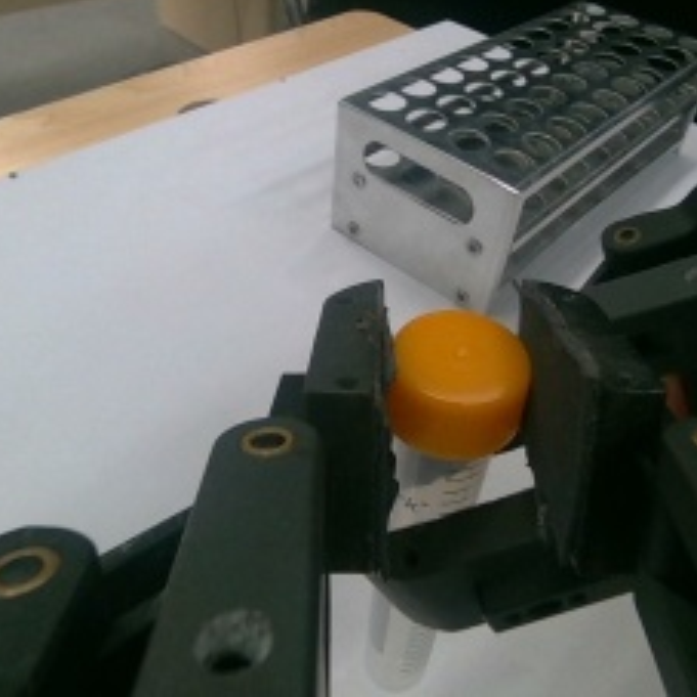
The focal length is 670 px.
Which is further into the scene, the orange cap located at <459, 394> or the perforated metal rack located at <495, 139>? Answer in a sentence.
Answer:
Checking the orange cap located at <459, 394> against the perforated metal rack located at <495, 139>, the farther from the camera turns out to be the perforated metal rack.
